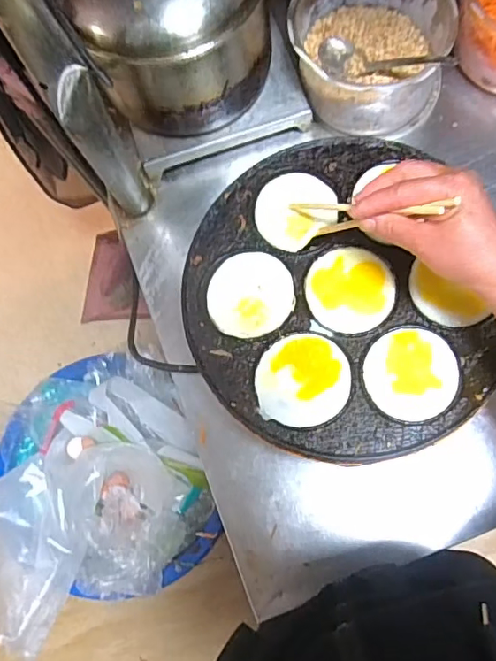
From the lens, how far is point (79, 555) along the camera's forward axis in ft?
2.820

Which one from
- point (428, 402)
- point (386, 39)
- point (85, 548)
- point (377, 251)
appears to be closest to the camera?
point (428, 402)

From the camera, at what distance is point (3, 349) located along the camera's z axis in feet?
5.025

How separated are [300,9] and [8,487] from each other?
837 millimetres

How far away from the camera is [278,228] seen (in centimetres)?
53.4

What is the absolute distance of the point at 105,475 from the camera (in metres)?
0.974

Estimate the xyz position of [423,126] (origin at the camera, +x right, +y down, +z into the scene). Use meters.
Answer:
(0.220, -0.249, 0.660)

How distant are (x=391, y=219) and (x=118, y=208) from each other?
378mm

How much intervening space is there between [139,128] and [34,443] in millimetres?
587

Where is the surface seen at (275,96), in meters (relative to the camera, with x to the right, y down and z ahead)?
(0.036, -0.277, 0.663)

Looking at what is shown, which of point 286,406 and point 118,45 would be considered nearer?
point 286,406

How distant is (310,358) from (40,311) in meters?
1.232

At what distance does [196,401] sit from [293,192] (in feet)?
0.812

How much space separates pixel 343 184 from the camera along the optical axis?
1.772 ft

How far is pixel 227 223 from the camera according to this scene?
0.544 meters

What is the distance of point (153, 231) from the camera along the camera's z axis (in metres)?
0.670

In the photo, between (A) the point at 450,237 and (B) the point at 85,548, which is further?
(B) the point at 85,548

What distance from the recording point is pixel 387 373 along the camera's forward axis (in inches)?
18.82

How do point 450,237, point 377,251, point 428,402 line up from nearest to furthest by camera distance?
point 450,237
point 428,402
point 377,251

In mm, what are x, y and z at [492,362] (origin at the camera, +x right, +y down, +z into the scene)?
(229, 30, 470)

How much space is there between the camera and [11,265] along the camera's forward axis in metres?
1.605

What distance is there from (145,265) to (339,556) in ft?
1.331
